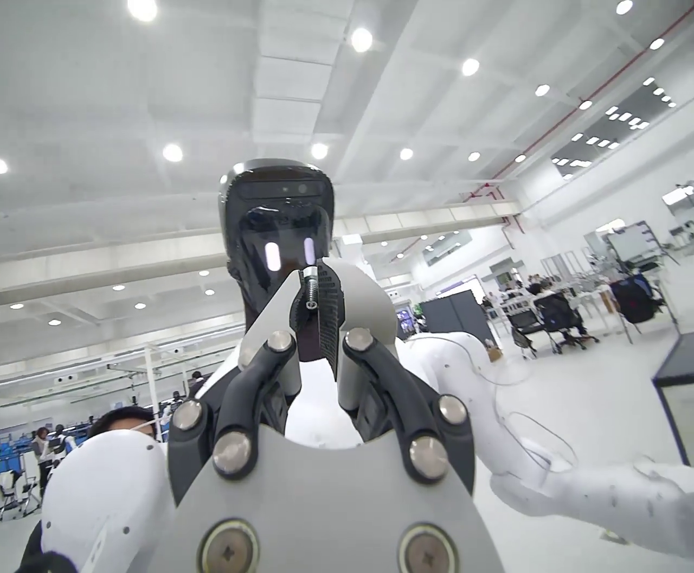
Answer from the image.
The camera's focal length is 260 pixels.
Distance between the point at [240, 410] and the high ceiling located at [299, 70] please
Answer in a sentence. It comes to 153.7 in.
Distance of the high ceiling located at [299, 70] from camera < 200 in? Reply YES or NO. YES
How far does the camera sit from the point at [130, 93]? Tell me briefly. About 107.5 in from the camera.
Is the point at [291, 342] nearer than 4.9 in to the camera or not? Reply YES or NO. YES
Estimate the camera's range to the point at [239, 428]. Tell me briefly. Maybe 2.4 in.
